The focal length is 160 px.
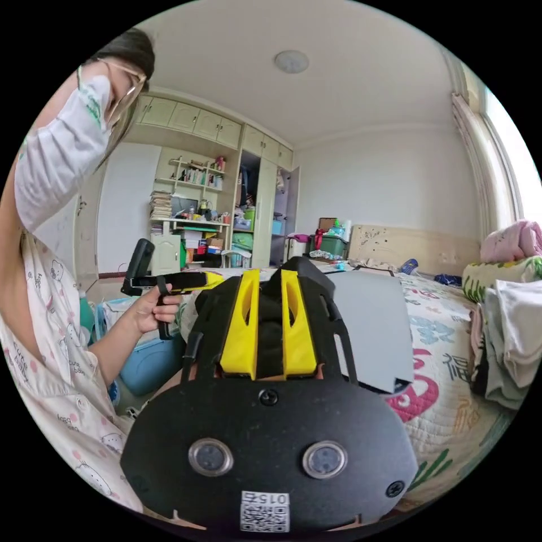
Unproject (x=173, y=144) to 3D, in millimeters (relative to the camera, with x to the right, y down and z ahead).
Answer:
(-1885, -2464, 2083)

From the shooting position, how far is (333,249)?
8.229 feet

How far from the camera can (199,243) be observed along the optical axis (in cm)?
275.2

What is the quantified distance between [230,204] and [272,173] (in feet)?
4.10

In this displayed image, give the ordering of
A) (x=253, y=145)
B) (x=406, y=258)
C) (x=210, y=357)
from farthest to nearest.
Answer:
1. (x=253, y=145)
2. (x=406, y=258)
3. (x=210, y=357)

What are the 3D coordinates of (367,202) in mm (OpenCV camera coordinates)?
(1698, -1257, 2363)

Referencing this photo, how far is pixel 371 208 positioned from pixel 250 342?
308.3 cm

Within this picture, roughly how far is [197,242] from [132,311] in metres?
2.81

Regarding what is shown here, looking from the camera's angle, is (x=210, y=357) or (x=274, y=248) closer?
(x=210, y=357)

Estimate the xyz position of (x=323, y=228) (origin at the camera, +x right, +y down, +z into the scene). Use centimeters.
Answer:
(101.2, -88.1, 295.2)

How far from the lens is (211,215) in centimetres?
278.4

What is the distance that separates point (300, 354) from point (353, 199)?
321.2 cm

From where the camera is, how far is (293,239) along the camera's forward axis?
2.93 m

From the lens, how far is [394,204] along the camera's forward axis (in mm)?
2025

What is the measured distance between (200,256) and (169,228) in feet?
2.58

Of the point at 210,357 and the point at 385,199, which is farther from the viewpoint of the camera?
the point at 385,199

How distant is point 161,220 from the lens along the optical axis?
6.395 ft

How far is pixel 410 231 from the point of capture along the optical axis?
6.199ft

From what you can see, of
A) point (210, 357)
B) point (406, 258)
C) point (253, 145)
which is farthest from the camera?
point (253, 145)

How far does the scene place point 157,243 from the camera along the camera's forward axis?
2010 millimetres

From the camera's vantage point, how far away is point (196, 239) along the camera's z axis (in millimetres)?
2685

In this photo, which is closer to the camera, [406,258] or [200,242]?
[406,258]

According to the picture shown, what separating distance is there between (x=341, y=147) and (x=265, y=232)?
250.0cm
